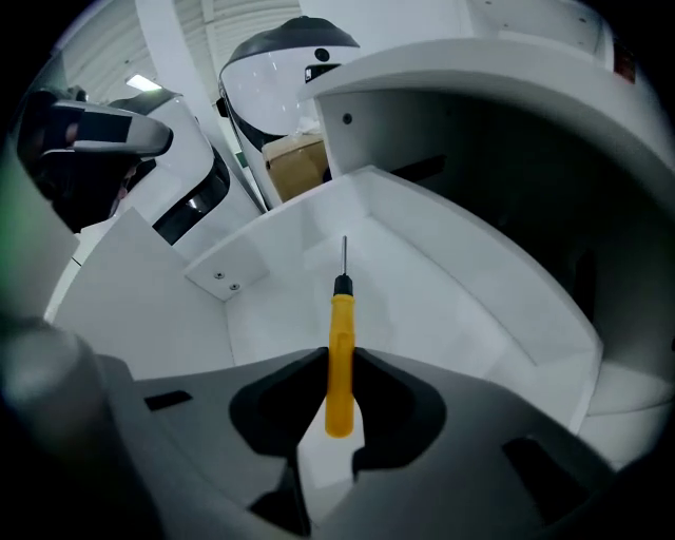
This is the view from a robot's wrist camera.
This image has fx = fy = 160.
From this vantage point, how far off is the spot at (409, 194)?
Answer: 16.8 centimetres
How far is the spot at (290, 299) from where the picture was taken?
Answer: 20.9 centimetres
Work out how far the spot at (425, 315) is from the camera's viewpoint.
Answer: 16.0 centimetres
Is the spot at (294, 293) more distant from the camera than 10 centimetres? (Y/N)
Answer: Y
